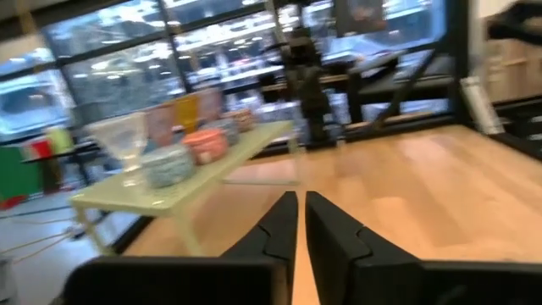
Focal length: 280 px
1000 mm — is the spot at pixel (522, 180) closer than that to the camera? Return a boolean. True
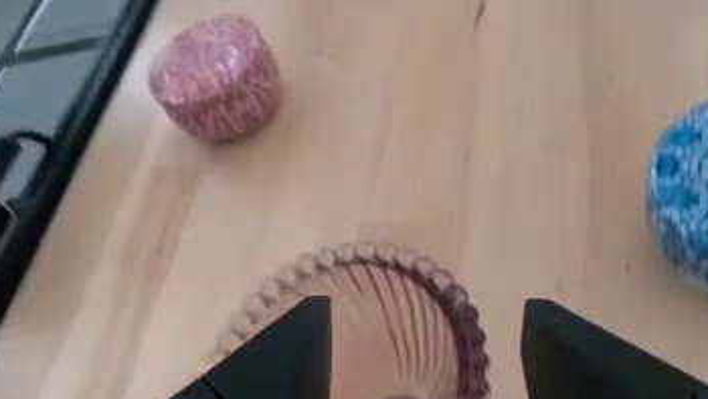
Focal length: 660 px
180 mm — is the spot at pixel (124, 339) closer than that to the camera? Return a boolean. False
